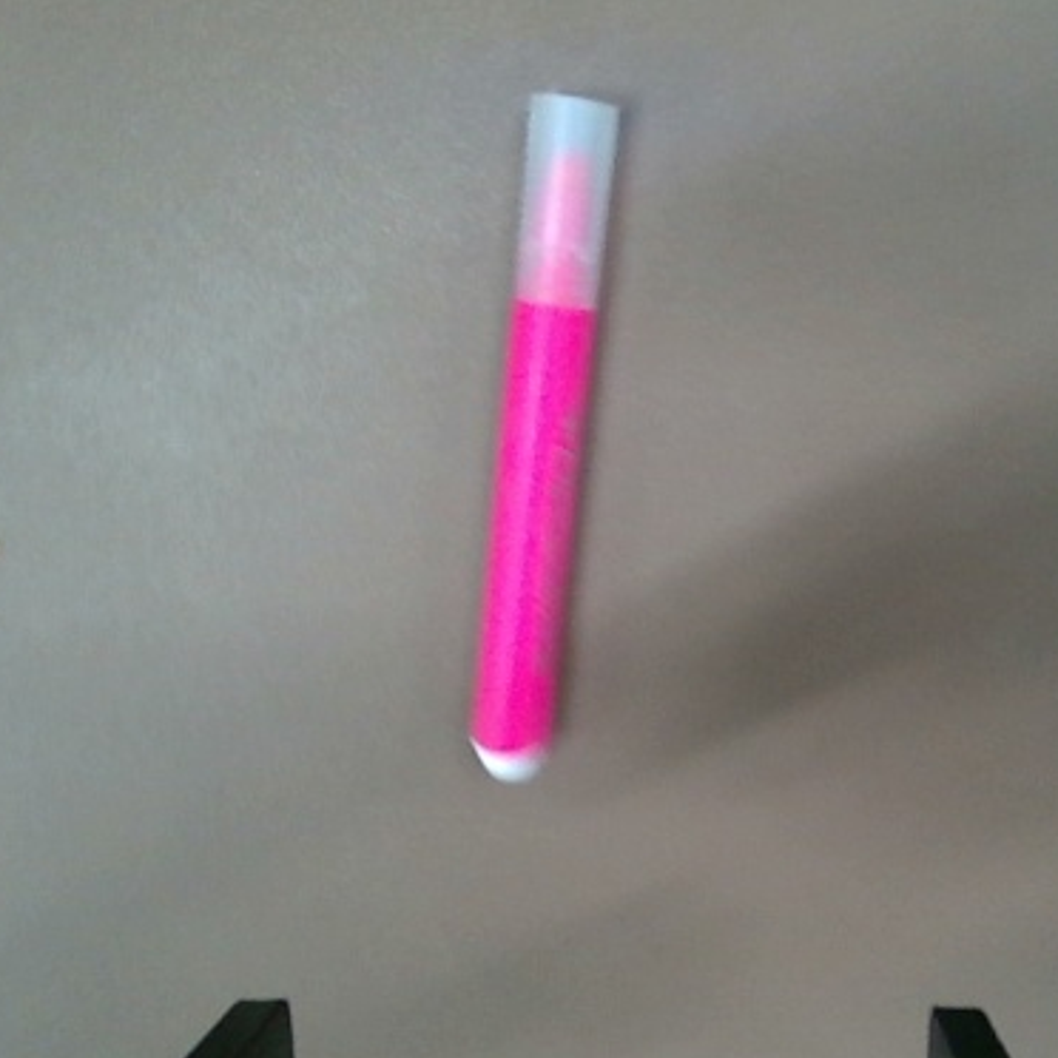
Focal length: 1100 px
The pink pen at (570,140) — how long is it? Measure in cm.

13 cm

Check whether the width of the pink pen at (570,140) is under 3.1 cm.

yes

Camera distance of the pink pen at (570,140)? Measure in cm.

19 cm

